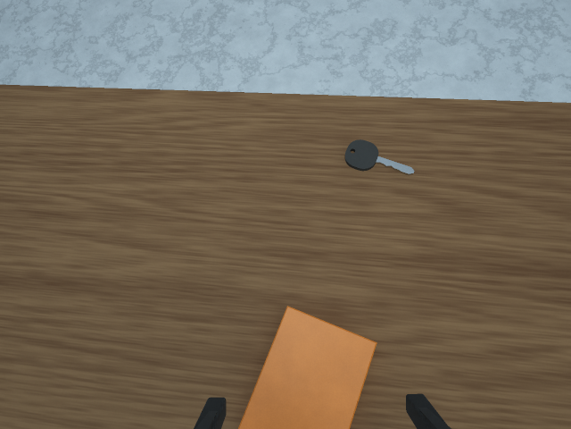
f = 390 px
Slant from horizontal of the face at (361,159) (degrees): 0 deg
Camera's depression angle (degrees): 68 deg
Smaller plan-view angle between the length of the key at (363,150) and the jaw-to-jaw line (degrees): 25 deg
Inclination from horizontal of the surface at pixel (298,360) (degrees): 0 deg
